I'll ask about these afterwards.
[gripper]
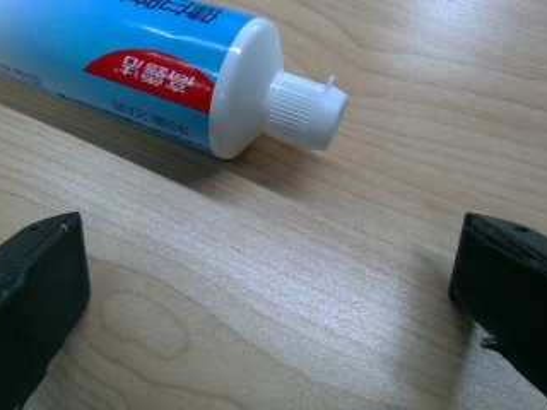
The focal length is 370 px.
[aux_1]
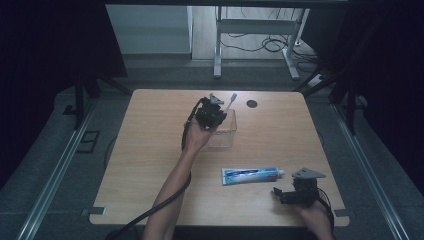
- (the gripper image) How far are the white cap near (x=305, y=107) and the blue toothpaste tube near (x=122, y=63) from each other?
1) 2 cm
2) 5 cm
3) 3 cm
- 2
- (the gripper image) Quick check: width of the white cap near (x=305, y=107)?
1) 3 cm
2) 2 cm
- 2
